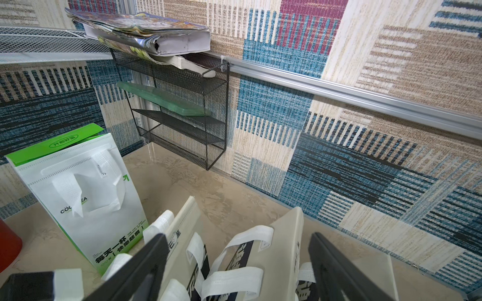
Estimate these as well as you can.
Q: On which side, left or right, of the fingers is the bag at pixel [77, 178]? Format: JSON
A: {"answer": "left"}
Q: Distance the end effector must still advance to draw level with the bag at pixel [77, 178] (inches)? No need to be exact. Format: JSON
A: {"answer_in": 7}
